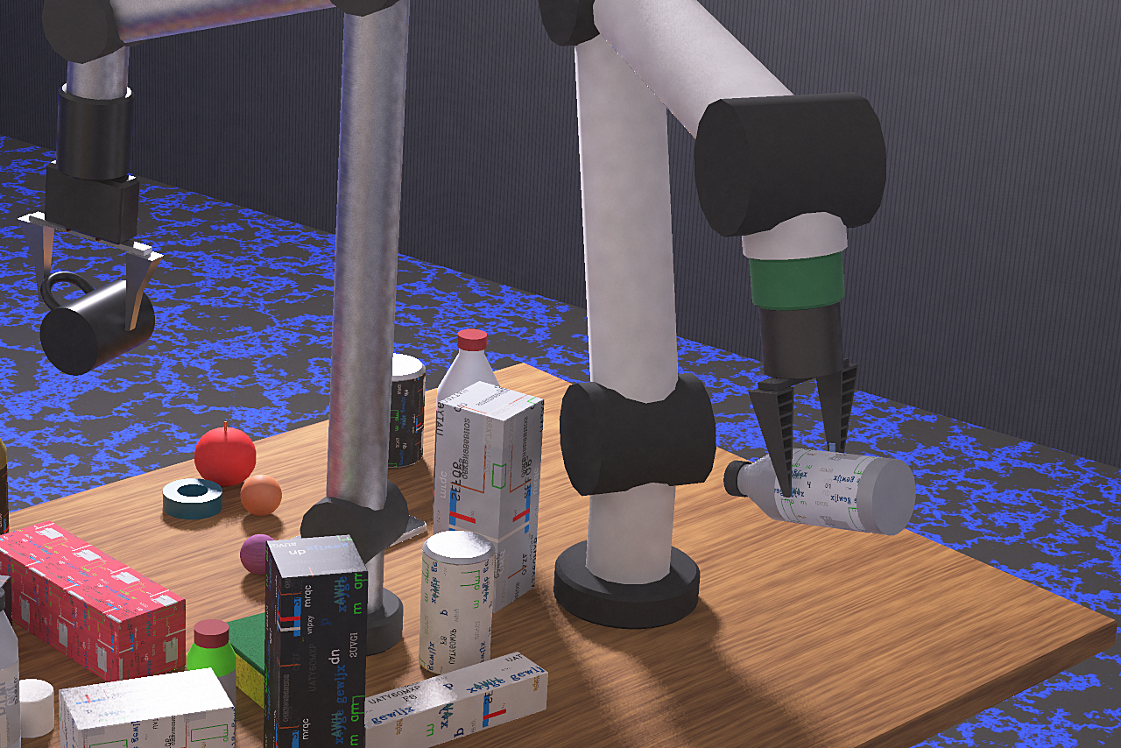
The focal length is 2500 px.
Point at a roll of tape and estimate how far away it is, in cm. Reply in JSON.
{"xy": [192, 498], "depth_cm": 257.5}
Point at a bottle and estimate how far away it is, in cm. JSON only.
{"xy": [830, 490], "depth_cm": 200.0}
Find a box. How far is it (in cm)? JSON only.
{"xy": [92, 604], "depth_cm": 223.7}
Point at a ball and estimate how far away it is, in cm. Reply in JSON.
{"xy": [255, 553], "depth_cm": 244.0}
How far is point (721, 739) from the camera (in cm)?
220.7
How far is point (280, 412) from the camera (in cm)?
487.3
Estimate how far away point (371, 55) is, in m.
2.118
